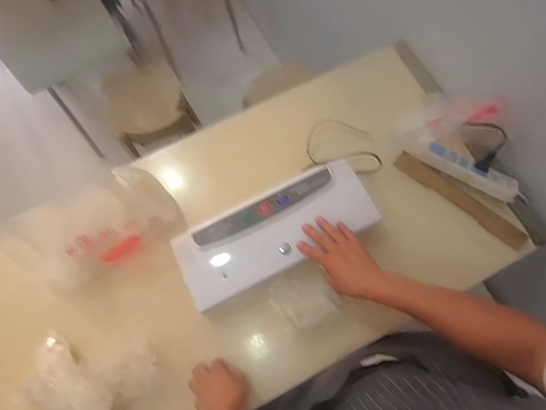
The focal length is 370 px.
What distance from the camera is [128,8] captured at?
67.76 inches

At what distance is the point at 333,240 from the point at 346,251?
32 millimetres

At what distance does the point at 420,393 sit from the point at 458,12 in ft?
2.609

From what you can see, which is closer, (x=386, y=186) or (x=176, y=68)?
(x=386, y=186)

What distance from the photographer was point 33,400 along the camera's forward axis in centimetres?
63.7

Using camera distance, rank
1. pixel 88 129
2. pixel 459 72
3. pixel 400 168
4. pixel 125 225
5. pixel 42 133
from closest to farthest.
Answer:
pixel 125 225 < pixel 400 168 < pixel 459 72 < pixel 88 129 < pixel 42 133

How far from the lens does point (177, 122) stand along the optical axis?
1.177 meters

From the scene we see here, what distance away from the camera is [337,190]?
2.245ft

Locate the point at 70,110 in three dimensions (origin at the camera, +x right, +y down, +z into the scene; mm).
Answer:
(-760, -353, 1374)

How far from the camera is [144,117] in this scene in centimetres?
113.6

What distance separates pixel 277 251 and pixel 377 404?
0.319m

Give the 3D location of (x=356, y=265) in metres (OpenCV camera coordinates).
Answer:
(0.137, 0.100, 0.600)

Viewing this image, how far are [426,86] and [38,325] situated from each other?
951 millimetres

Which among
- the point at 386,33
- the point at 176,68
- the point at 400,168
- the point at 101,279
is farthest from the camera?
the point at 176,68

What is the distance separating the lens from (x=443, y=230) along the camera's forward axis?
725mm

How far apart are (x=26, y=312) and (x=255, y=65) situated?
149.4 centimetres

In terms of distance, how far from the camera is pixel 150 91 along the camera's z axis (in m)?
1.100

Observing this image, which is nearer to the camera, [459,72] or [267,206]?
[267,206]

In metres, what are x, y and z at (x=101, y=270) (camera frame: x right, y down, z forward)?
(-0.326, 0.125, 0.696)

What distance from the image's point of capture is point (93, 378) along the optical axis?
25.46 inches

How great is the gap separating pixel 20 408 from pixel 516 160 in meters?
0.997

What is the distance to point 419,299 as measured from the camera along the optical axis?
531 mm

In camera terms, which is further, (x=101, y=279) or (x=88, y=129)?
(x=88, y=129)
